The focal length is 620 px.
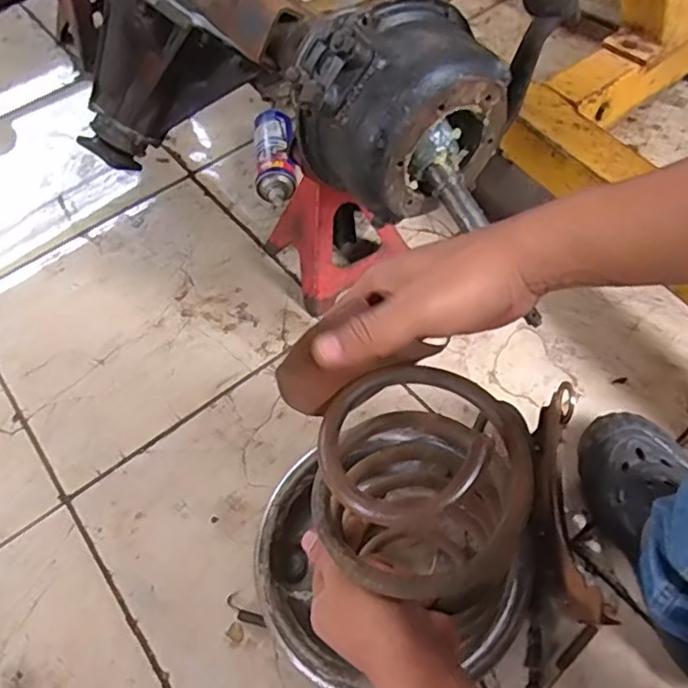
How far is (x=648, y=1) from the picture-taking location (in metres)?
0.82

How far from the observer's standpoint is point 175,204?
1.02m

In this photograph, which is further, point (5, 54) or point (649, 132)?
point (5, 54)

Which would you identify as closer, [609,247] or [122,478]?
[609,247]

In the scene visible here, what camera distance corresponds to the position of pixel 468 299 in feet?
1.04

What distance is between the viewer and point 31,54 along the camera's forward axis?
50.89 inches

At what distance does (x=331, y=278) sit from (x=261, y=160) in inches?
10.45

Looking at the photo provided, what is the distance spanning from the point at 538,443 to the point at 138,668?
1.578 feet

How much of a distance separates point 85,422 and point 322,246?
1.250 ft

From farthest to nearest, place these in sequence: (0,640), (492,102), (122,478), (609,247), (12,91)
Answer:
(12,91) > (122,478) > (0,640) > (492,102) > (609,247)

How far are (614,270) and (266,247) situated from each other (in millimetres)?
686

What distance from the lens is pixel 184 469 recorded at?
748 mm

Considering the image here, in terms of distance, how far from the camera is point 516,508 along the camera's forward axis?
14.40 inches

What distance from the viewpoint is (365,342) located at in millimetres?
313

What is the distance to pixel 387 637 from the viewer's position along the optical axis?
35.5 cm

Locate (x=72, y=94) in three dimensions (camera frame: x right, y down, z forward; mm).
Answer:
(-518, -476, 1192)

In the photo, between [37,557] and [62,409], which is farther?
[62,409]

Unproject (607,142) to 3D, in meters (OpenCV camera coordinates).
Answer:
(0.328, -0.251, 0.776)

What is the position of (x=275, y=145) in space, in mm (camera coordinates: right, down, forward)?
(-107, -311, 975)

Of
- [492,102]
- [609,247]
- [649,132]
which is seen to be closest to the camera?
[609,247]

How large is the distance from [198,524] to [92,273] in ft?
1.43

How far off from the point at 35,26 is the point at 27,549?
1.14 m

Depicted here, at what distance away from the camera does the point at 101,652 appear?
64.1 centimetres
